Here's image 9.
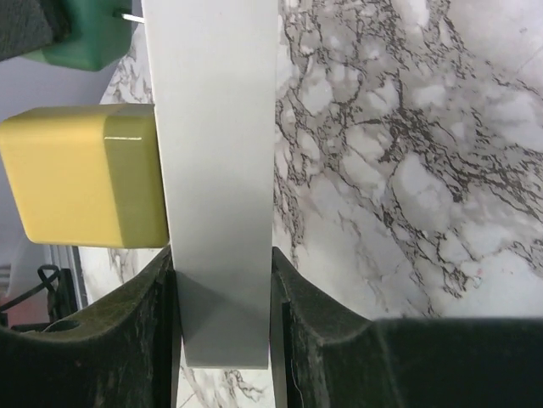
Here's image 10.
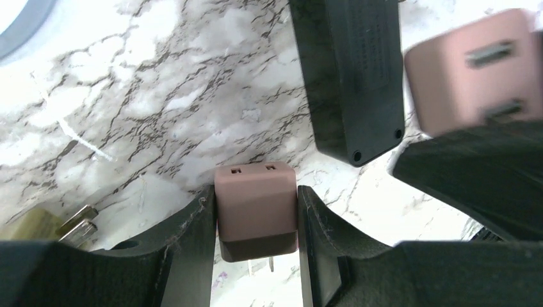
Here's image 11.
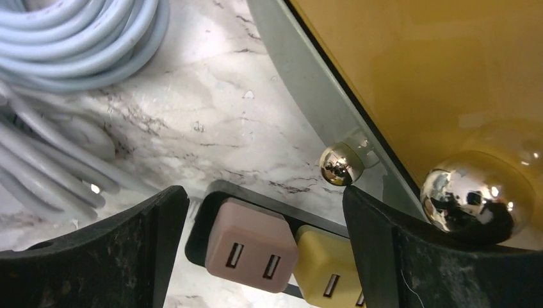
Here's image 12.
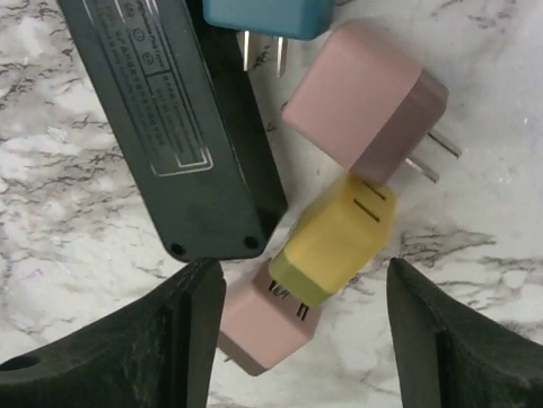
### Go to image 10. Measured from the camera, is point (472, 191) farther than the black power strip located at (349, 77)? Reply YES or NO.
NO

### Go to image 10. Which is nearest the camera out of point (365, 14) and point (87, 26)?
point (87, 26)

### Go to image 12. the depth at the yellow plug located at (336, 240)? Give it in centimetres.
17.6cm

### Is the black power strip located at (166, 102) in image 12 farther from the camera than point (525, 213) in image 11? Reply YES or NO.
YES

